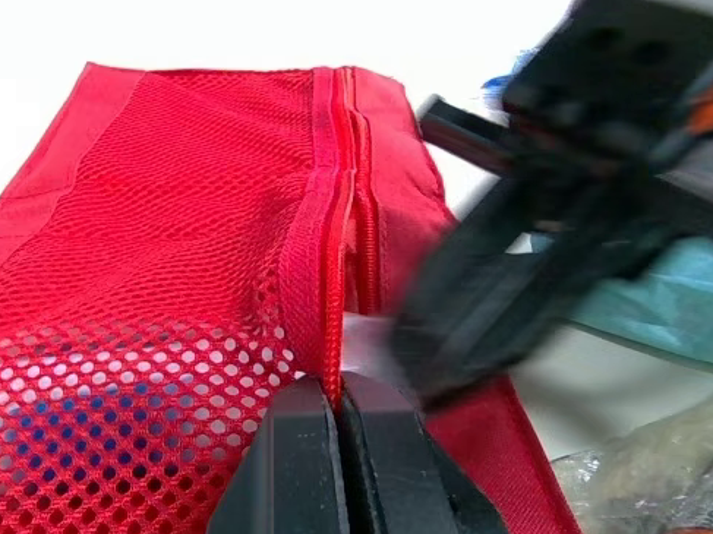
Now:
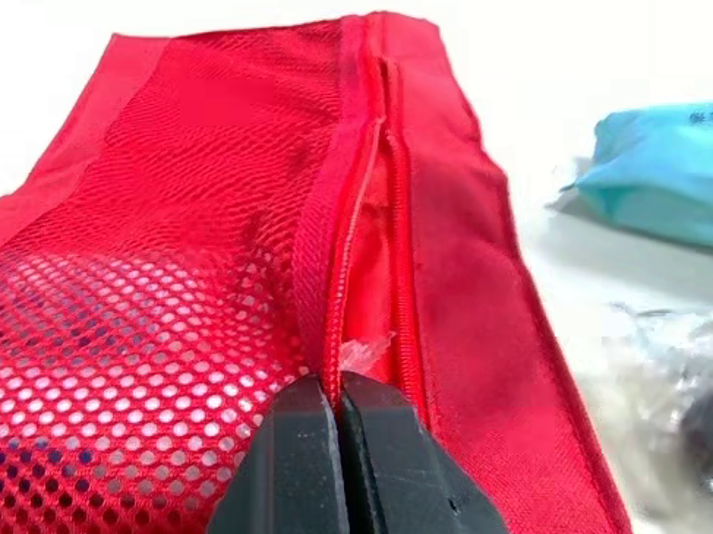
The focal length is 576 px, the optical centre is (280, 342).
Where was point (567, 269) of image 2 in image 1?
hidden
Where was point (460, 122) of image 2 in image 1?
[425, 178]
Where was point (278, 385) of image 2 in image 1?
hidden
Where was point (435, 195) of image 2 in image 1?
[406, 244]
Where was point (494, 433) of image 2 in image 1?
hidden
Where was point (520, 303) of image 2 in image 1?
hidden
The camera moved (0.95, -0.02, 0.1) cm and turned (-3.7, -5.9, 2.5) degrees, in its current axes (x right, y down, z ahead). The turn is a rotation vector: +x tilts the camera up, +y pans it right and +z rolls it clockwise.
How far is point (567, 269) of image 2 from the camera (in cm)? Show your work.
Same point in image 1: hidden, so can't triangulate
Estimated depth ≈ 18.2 cm
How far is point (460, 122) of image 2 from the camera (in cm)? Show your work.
Same point in image 1: (425, 178)
Lens distortion: small
Without the rotation = (425, 178) rotated by (3.7, 5.9, -2.5) degrees = (485, 123)
Parallax in x = 485 − 460 = 25 px
Pixels from centre = 485 − 280 = 205 px
Depth = (focal length × move right − pixels from centre × move ahead) / parallax = (576 × 0.95 − 205 × 0.1) / 25 = (547.2 − 20.5) / 25 = 526.7 / 25 = 21.1 cm
